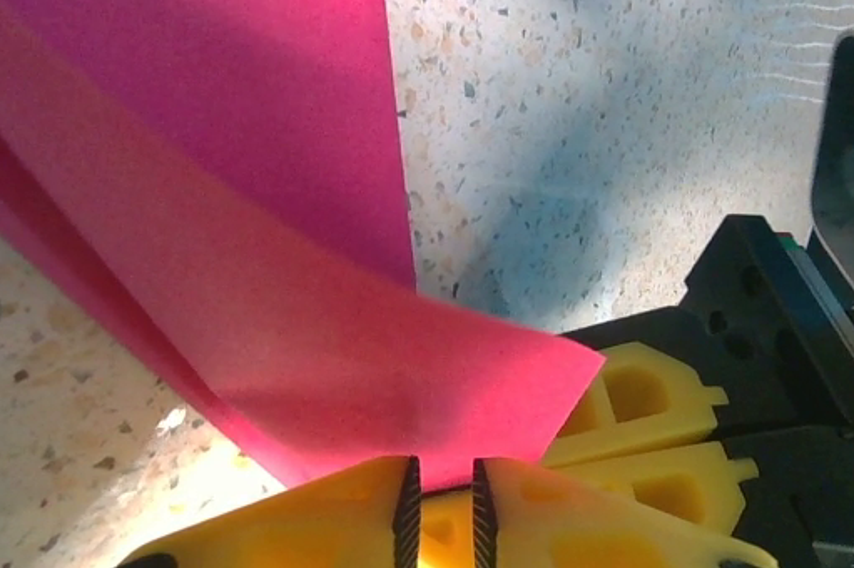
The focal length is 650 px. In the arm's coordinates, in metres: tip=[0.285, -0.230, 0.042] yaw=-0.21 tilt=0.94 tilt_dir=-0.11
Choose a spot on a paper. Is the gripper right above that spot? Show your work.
Paper: at (204, 50)
Going straight down, the gripper lands at: (346, 434)
Gap right in the image ≈ -0.010 m
Gap up in the image ≈ 0.059 m
Image right, in the arm's axes = (cos(yaw), sin(yaw)) = (cos(-0.21), sin(-0.21)) = (0.978, -0.208)
Image up, in the arm's axes = (-sin(yaw), cos(yaw)) = (0.208, 0.978)
Move = gap right × image right + gap up × image up = -0.010 × (0.978, -0.208) + 0.059 × (0.208, 0.978) = (0.002, 0.060) m
Goal = tip + move = (0.285, -0.230) + (0.002, 0.060) = (0.287, -0.170) m
Length of the move = √(0.002² + 0.060²) = 0.060 m
Lined up (within 0.02 m)? 0.060 ≥ 0.02, so no
